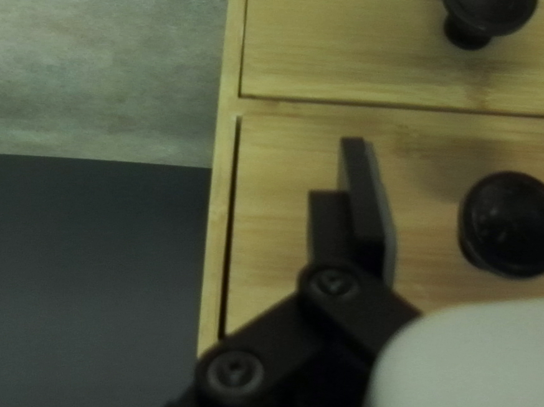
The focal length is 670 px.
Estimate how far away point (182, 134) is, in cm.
46.0
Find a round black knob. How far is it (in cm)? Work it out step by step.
Pixel: (513, 224)
Edges: (498, 274), (532, 177)
Apparent size = √((532 − 498)² + (274 − 177)²) = 103 px
Real size ≈ 2.8 cm
Distance = focal length × real size / apparent size = 670 × 2.8 / 103 = 18.2 cm
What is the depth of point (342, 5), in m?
0.23
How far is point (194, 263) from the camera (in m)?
0.52
